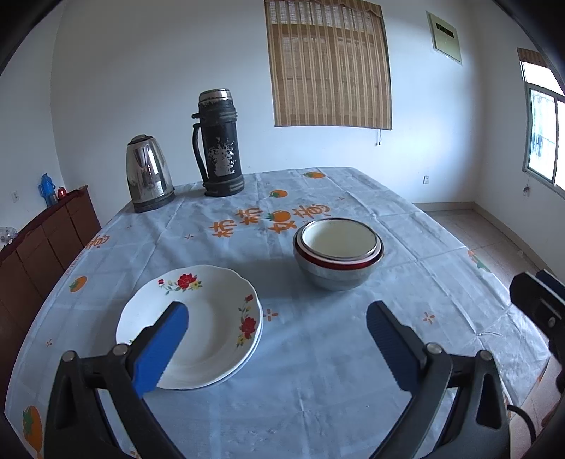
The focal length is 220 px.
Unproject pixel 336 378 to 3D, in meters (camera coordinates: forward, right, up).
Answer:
(0.185, 0.062, -0.142)

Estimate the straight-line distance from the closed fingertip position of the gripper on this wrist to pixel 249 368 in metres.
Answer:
0.127

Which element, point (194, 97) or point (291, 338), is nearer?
point (291, 338)

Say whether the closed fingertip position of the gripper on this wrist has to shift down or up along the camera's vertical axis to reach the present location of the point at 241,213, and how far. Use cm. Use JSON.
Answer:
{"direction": "up", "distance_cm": 10.2}

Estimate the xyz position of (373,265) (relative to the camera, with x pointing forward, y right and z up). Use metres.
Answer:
(0.245, 0.119, -0.029)

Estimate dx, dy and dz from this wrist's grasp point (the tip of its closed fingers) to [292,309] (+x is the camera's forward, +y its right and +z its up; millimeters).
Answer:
(140, 22, -53)

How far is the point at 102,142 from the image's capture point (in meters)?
1.481

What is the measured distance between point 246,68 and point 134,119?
44.01 inches

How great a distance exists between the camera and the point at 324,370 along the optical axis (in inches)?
7.65

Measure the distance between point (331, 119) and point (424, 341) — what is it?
1.982 m

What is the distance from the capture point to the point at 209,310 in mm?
253

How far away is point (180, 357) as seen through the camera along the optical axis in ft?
0.641

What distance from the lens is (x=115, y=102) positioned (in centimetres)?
130.3

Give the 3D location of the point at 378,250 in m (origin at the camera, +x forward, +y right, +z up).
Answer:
(0.257, 0.133, -0.012)

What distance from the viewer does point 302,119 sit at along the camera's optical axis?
1706 millimetres

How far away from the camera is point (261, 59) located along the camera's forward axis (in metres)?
1.343

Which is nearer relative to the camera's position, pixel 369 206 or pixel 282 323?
pixel 282 323

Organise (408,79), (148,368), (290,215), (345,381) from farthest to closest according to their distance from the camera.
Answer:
1. (408,79)
2. (290,215)
3. (345,381)
4. (148,368)

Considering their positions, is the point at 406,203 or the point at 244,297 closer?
the point at 244,297

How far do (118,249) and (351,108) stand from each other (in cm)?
206.4

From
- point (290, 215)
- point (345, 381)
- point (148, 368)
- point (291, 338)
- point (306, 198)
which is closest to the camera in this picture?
point (148, 368)

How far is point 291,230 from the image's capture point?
0.438 meters

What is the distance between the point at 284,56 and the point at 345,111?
2.500 feet

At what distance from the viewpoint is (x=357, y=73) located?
4.764 ft

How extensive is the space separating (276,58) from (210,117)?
4.971 ft

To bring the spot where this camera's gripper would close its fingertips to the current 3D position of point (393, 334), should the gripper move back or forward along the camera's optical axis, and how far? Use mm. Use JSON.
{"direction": "back", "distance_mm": 52}

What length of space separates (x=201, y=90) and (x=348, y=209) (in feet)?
5.673
